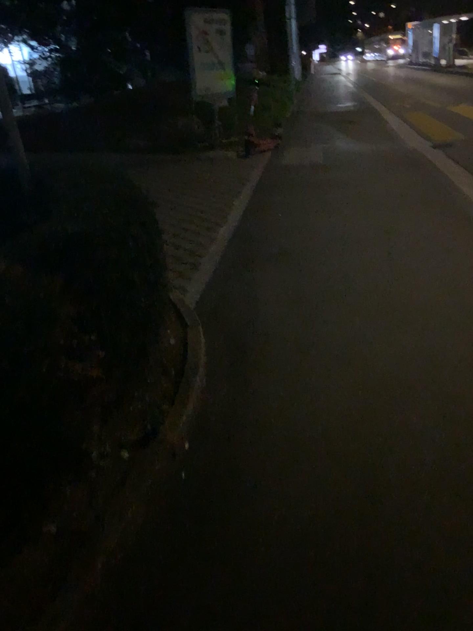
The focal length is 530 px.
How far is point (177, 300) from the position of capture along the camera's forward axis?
3.55m

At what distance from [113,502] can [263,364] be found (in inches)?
45.9

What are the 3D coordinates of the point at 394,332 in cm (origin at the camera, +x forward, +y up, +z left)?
(300, -14, -91)

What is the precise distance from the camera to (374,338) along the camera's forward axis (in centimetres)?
297

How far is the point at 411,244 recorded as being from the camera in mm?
4352

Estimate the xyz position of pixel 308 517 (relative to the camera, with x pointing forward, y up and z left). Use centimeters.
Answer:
(182, -72, -25)

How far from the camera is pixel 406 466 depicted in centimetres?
201

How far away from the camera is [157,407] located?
7.73ft

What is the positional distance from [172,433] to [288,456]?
478 mm

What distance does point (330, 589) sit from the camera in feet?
5.13

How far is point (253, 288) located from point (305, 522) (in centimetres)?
212

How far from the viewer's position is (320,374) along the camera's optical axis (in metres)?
2.65

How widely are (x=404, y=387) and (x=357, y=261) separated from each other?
1753mm

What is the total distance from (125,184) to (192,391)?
1.11 m

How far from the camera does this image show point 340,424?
2.27m

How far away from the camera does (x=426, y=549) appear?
5.46ft

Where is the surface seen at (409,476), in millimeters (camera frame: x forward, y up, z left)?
(1963, -624, -648)
